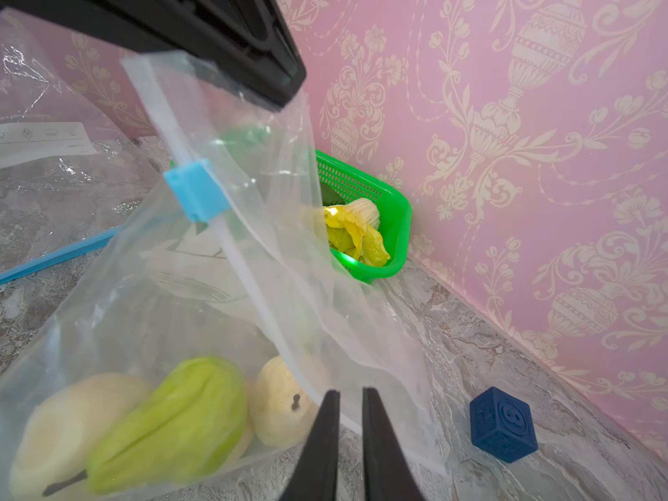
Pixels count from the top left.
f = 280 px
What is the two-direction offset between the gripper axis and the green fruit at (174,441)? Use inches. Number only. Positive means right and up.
[-4.3, -3.5]
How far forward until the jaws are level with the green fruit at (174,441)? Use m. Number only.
0.041
